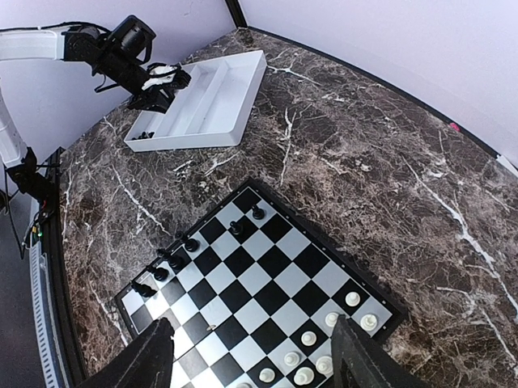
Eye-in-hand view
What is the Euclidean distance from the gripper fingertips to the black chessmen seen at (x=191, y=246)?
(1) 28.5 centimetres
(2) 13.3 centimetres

1

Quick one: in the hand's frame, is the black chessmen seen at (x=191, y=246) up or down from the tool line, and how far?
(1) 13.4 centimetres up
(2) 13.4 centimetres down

2

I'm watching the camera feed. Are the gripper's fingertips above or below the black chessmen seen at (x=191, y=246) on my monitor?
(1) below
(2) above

1

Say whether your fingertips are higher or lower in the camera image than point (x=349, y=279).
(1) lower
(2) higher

1

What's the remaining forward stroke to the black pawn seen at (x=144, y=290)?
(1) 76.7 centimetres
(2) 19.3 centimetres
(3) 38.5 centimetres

2

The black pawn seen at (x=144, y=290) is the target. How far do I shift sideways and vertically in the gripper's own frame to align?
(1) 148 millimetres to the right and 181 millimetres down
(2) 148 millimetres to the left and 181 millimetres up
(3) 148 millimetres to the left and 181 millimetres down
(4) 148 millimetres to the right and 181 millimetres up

3

